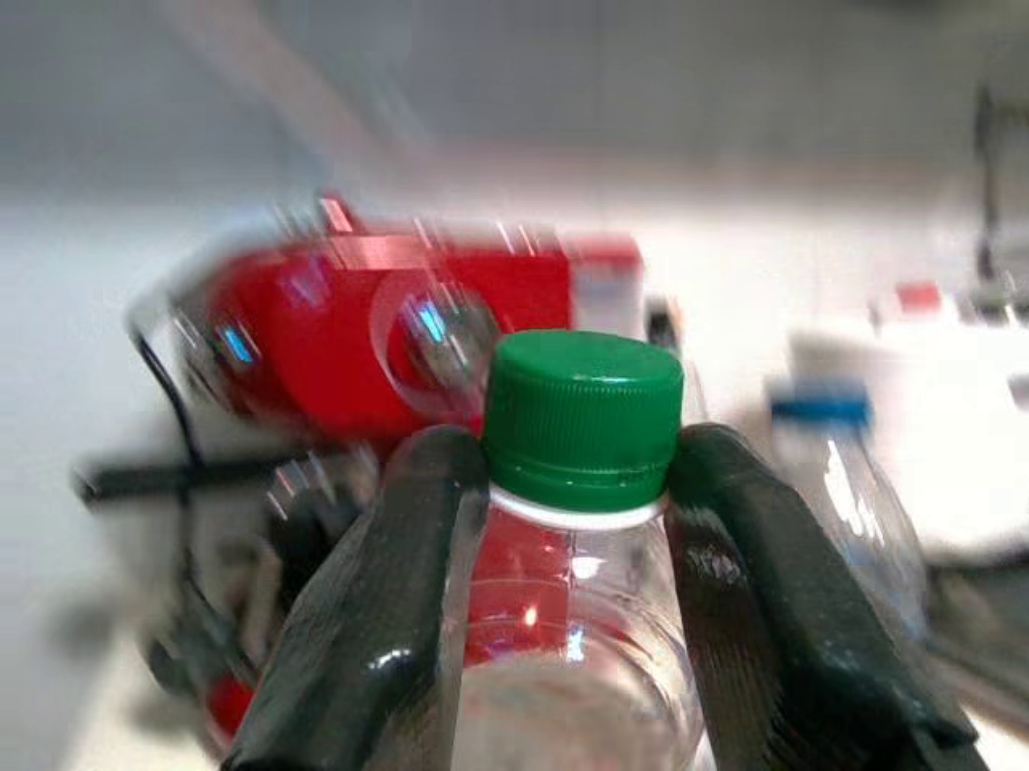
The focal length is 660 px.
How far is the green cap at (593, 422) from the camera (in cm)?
9.1
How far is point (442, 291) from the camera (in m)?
0.324
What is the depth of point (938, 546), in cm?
49.2
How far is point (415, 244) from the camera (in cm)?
32.4
